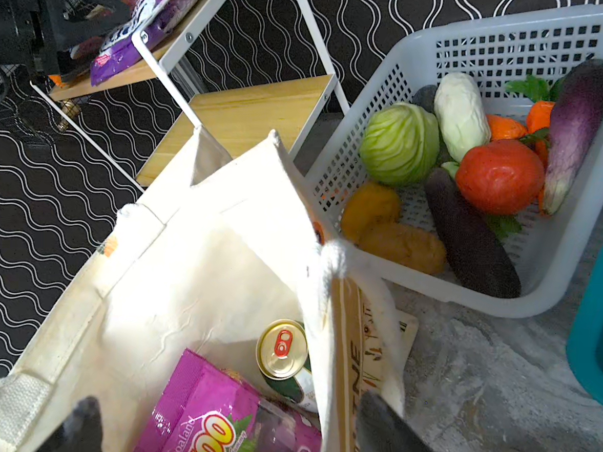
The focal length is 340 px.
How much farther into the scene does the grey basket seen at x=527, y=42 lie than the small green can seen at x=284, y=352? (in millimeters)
144 mm
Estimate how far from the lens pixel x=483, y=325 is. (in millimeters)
395 mm
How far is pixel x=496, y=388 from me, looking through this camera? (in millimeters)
363 mm
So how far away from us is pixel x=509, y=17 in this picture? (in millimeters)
474 mm
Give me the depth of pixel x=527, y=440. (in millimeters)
336 mm
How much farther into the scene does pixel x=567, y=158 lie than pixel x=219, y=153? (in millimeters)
125 mm
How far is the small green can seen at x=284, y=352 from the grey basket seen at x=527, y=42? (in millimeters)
446 mm
